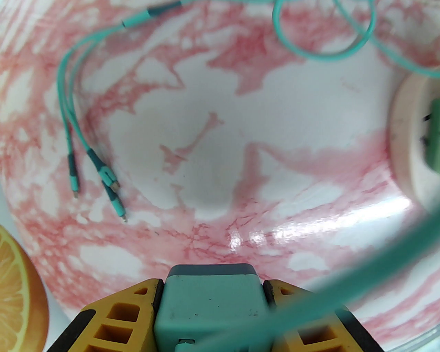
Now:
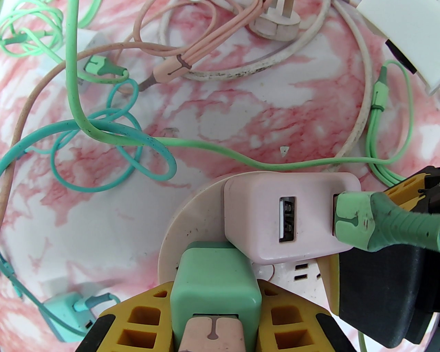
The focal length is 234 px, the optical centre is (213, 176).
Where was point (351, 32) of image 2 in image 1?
out of view
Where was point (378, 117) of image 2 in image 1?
out of view
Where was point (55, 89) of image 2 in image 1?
out of view
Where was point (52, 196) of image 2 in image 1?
[238, 55]
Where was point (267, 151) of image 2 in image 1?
out of view
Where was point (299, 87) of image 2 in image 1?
out of view
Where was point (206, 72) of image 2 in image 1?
out of view
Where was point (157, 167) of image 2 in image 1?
[381, 48]
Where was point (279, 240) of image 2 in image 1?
moved
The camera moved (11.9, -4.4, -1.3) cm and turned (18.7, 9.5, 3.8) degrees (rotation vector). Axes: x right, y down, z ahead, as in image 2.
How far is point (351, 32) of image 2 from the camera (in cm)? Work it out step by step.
In image 1: out of view, so can't triangulate
Depth: about 14.0 cm
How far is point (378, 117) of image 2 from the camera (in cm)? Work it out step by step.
In image 1: out of view, so can't triangulate
Depth: about 13.4 cm
